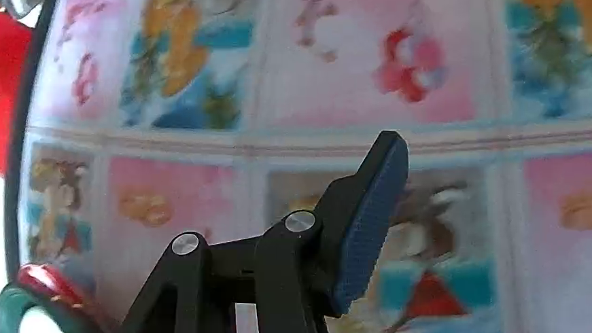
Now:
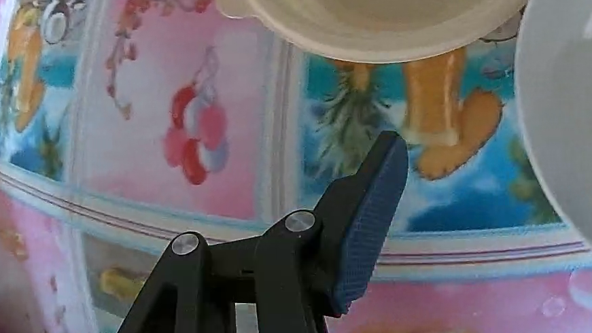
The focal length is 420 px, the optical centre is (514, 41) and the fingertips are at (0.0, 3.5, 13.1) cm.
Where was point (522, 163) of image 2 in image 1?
out of view
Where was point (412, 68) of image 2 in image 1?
[580, 6]
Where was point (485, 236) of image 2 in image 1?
out of view
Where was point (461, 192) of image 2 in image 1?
out of view
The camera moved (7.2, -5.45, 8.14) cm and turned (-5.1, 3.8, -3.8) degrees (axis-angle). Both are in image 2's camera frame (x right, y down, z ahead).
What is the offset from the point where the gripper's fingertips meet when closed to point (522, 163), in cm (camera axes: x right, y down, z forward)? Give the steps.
In image 1: out of view, so can't triangulate
Depth by eye: about 17.1 cm
Right of the camera = (x - centre x) * depth / focal length = (522 - 514) * 17.1 / 420 = 0.3 cm
Down from the camera = (y - centre y) * depth / focal length = (163 - 41) * 17.1 / 420 = 5.0 cm
From the fingertips = (right, down, depth) - fingertips = (0.3, 5.0, 17.1) - (0.0, 3.5, 13.1) = (0.3, 1.5, 4.0) cm
Between the fingers? no
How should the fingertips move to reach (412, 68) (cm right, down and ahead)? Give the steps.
In image 1: (580, 6)
Lens distortion: small
With the camera's turn undone = (580, 6) rotated by (5.1, -3.8, 3.8) degrees = (556, -28)
Parallax in x = 556 - 412 = 144 px
Pixels from centre = 556 - 514 = 42 px
Depth = (focal length * move right - pixels from centre * move ahead) / parallax = (420 * 7.2 - 42 * 8.14) / 144 = (3024 - 341.88) / 144 = 2682.12 / 144 = 18.6 cm
Right of the camera = (x - centre x) * depth / focal length = (412 - 514) * 18.6 / 420 = -4.5 cm
Down from the camera = (y - centre y) * depth / focal length = (68 - 41) * 18.6 / 420 = 1.2 cm
From the fingertips = (right, down, depth) - fingertips = (-4.5, 1.2, 18.6) - (0.0, 3.5, 13.1) = (-4.5, -2.3, 5.5) cm
Between the fingers? no
